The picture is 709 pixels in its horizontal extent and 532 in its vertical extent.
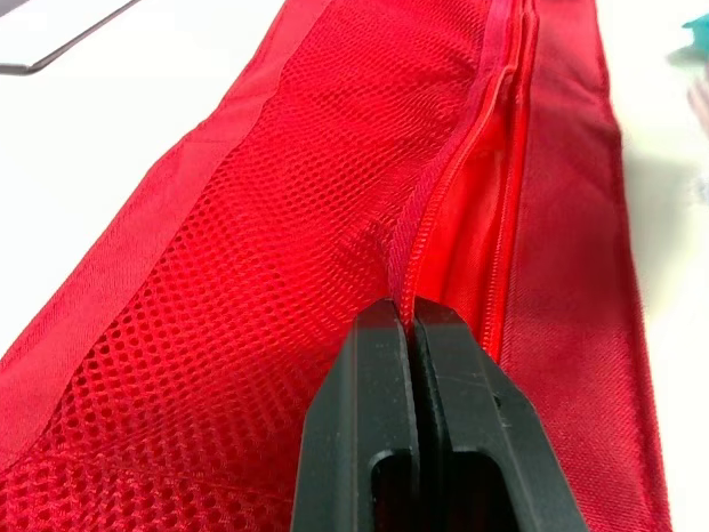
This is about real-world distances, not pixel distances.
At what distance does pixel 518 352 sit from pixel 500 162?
7.2 centimetres

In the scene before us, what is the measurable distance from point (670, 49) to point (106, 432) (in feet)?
0.997

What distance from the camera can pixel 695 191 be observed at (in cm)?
17.5

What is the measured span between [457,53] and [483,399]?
0.164 metres

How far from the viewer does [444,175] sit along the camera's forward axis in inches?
4.65

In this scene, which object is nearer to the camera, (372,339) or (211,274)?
(372,339)

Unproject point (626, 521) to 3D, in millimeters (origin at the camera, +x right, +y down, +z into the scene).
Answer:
(57, 54, 93)

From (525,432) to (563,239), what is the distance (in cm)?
10.1

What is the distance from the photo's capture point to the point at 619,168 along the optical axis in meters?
0.176

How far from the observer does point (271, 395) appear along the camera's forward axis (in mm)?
102

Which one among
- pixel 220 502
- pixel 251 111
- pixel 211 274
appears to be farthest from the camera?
pixel 251 111

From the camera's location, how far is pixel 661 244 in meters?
0.160

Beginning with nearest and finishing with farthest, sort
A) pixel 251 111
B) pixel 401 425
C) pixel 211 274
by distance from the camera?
pixel 401 425 < pixel 211 274 < pixel 251 111

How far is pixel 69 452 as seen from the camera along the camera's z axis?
0.099m

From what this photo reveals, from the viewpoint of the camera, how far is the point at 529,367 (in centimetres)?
11.3

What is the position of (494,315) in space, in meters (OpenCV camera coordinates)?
(0.038, 0.013, 0.120)

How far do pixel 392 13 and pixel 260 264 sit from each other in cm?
14.6

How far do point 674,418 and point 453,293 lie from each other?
2.64 inches

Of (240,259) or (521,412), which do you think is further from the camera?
(240,259)

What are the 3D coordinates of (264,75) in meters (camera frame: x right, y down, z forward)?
(-0.040, -0.083, 0.197)

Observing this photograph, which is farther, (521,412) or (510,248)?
(510,248)

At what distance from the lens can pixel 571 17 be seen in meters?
0.235

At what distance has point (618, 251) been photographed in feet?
0.481
